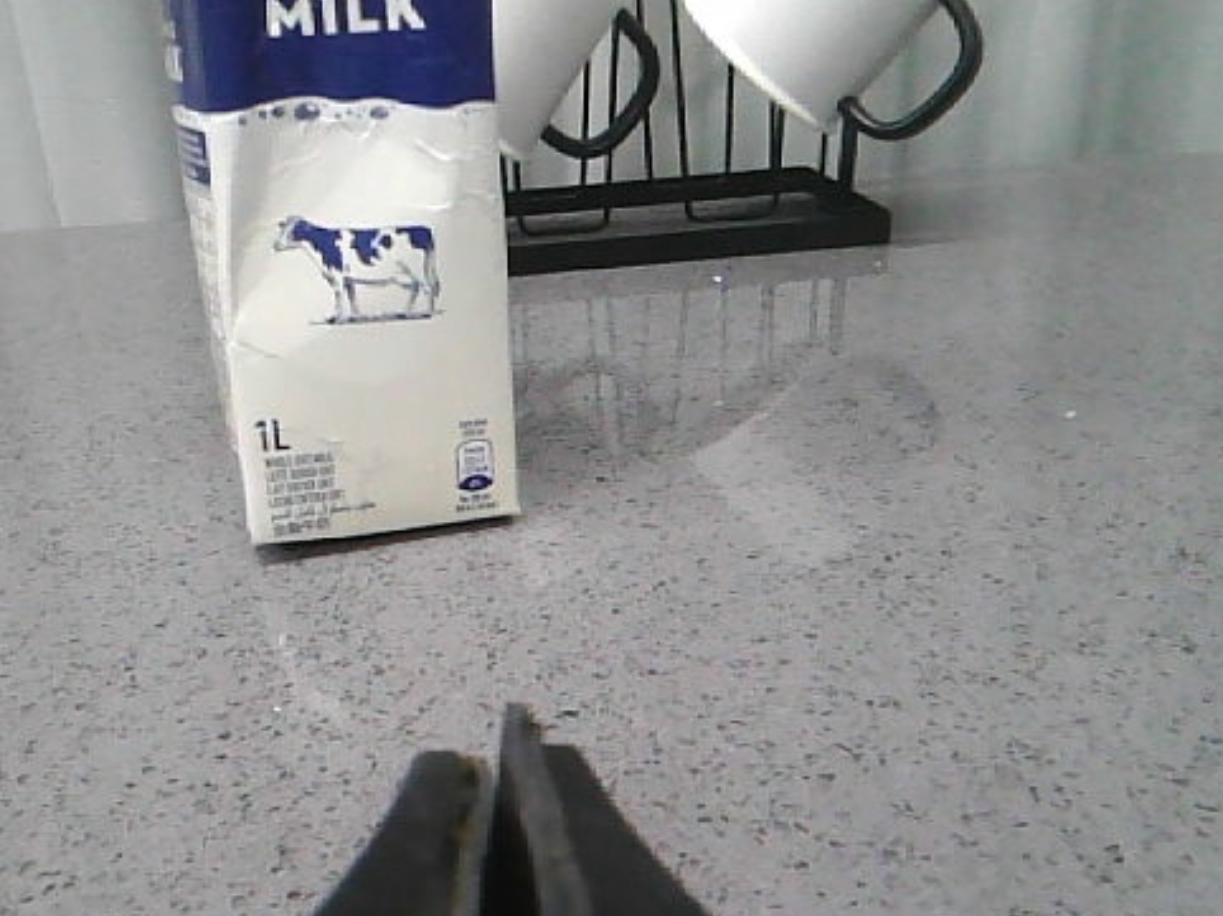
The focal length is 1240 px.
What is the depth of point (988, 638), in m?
0.277
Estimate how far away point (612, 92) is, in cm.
58.4
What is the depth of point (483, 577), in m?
0.318
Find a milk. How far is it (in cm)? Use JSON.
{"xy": [338, 128], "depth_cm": 29.1}
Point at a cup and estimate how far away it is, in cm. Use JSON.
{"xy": [810, 46], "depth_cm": 52.5}
